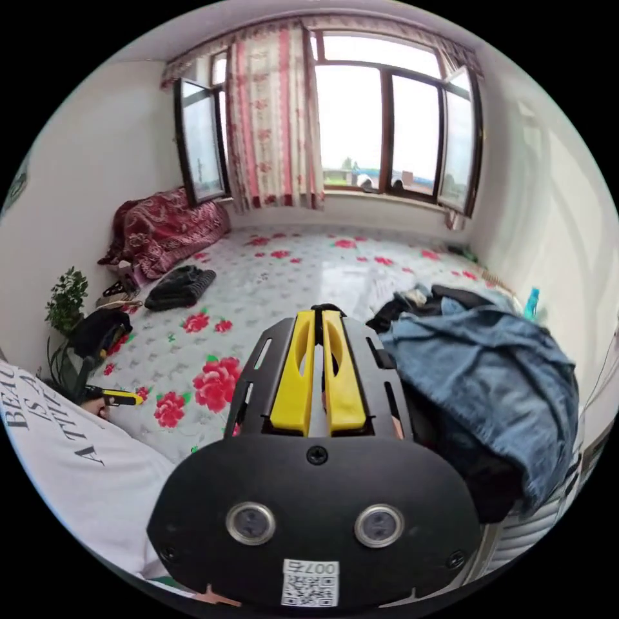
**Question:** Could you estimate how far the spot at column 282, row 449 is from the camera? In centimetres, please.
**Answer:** Estimated at 4.6 cm.

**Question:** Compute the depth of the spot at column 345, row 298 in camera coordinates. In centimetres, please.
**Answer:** Maybe 90.9 cm.

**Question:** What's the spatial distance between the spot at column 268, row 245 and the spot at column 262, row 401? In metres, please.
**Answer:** Roughly 1.609 m.

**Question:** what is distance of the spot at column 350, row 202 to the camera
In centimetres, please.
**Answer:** That's 158.4 cm.

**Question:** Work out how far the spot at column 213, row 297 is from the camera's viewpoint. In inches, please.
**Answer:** Around 37.3 in.

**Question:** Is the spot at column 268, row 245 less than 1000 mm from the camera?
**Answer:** no

